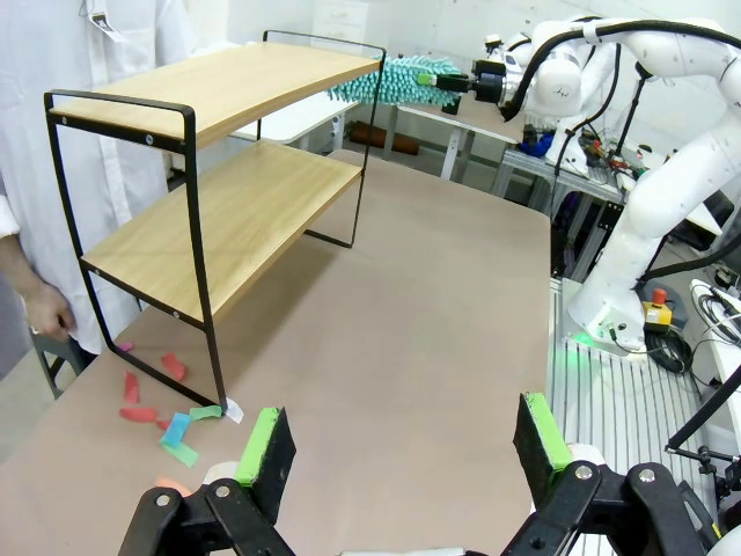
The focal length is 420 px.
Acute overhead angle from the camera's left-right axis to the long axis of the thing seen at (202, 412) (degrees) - 21°
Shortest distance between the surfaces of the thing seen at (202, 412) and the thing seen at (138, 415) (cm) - 4.2 cm
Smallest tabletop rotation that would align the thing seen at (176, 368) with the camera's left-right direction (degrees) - 36°
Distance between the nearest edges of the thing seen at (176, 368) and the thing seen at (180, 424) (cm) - 5.5 cm
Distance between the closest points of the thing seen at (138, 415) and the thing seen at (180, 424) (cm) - 2.1 cm
